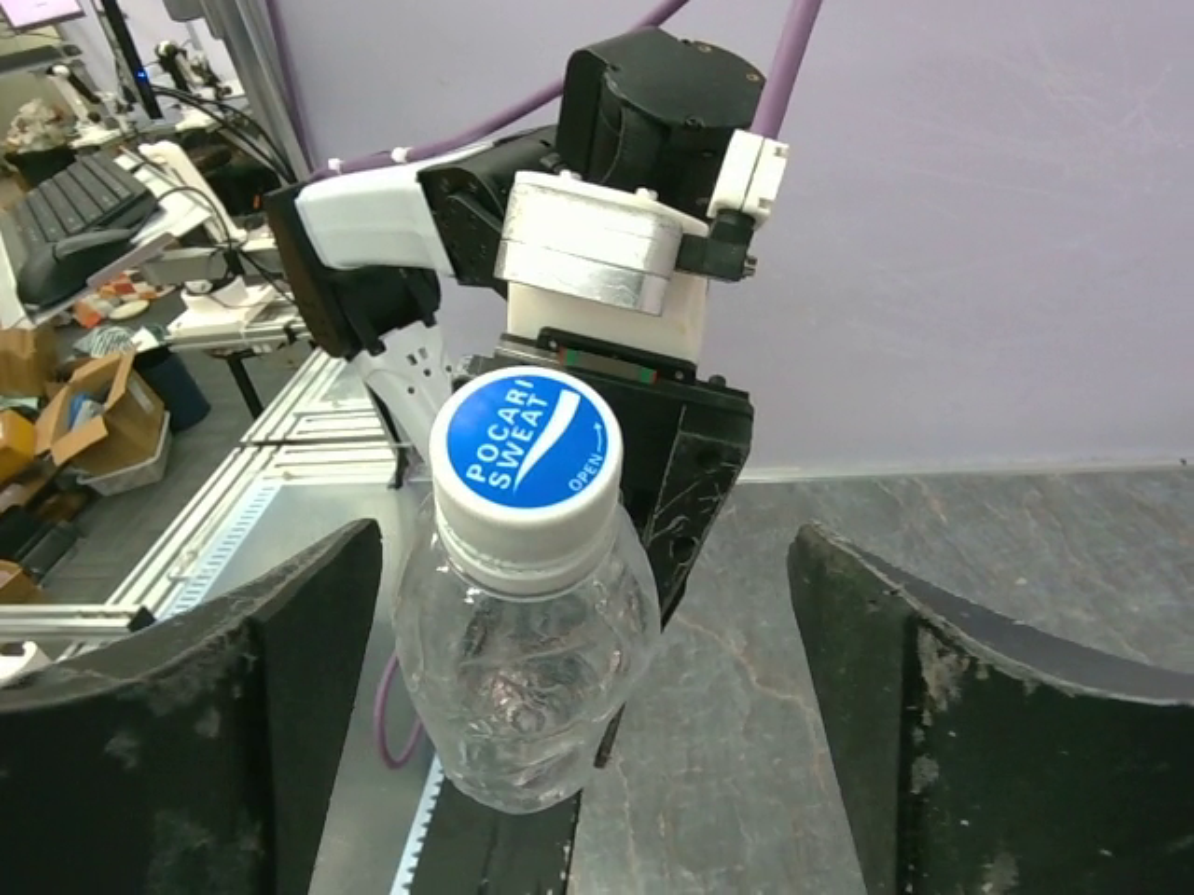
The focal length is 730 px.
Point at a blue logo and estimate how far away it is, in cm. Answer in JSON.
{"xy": [528, 439], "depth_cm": 11.0}
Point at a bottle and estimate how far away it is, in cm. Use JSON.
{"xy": [525, 605], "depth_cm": 12.4}
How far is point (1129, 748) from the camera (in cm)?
5.7
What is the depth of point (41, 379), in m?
2.621
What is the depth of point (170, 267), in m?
0.806
